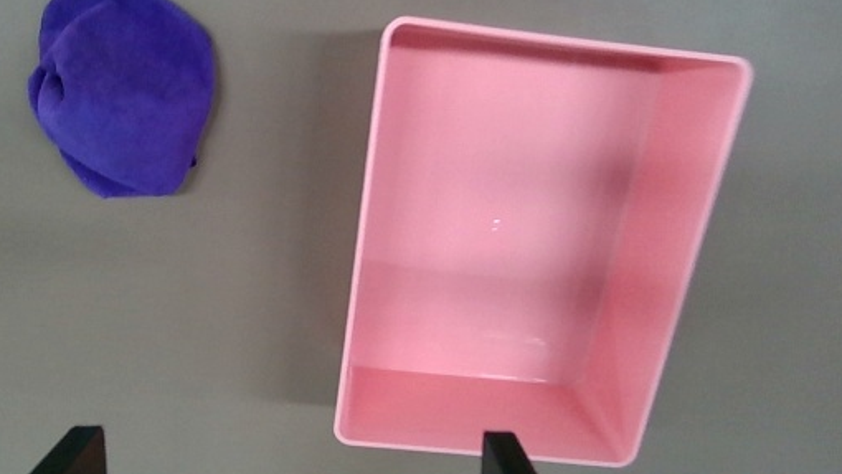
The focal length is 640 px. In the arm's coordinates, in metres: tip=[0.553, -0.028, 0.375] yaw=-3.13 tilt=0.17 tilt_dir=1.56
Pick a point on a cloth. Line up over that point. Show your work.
Cloth: pixel (124, 106)
Spot straight below the gripper: (326, 153)
Gap right in the picture ≈ -0.144 m
Gap up in the picture ≈ 0.048 m
Picture right, in the arm's axes = (cos(yaw), sin(yaw)) = (cos(-3.13), sin(-3.13)) = (-1.000, -0.012)
Picture up, in the arm's axes = (-sin(yaw), cos(yaw)) = (0.012, -1.000)
Move = gap right × picture right + gap up × picture up = -0.144 × (-1.000, -0.012) + 0.048 × (0.012, -1.000) = (0.145, -0.046) m
Target = tip + move = (0.553, -0.028) + (0.145, -0.046) = (0.698, -0.074) m
Distance to move = √(0.145² + (-0.046)²) = 0.152 m
Lined up before the move (within 0.02 m)? 0.152 ≥ 0.02, so no
